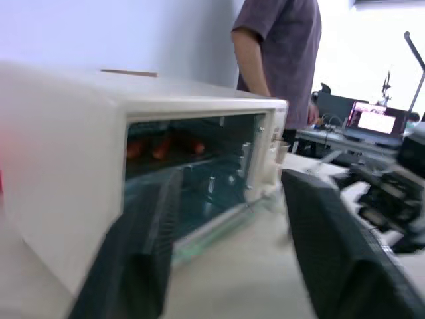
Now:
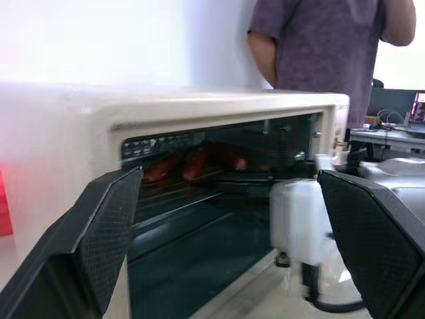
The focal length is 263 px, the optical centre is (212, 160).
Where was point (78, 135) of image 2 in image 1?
[101, 116]
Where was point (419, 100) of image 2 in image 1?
[355, 108]
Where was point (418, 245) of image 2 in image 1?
on the gripper
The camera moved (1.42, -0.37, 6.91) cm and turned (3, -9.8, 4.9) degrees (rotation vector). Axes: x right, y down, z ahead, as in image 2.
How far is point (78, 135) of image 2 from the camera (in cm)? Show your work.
In image 1: (101, 116)
Lens distortion: small
Corrected for the turn = (101, 116) rotated by (-3, 9.8, -4.9) degrees = (149, 139)
Shift in x = 149 - 78 = 71 px
Pixels from centre = 149 - 212 = -63 px
Depth = (focal length * move right - pixels from centre * move ahead) / shift = (263 * 1.42 - (-63) * 6.91) / 71 = (373.46 - (-435.33)) / 71 = 808.79 / 71 = 11.4 cm
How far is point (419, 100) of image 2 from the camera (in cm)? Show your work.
In image 1: (355, 108)
Lens distortion: small
Corrected for the turn = (355, 108) rotated by (-3, 9.8, -4.9) degrees = (413, 102)
Shift in x = 413 - 419 = -6 px, too small to triangulate
Depth ≈ 140.0 cm
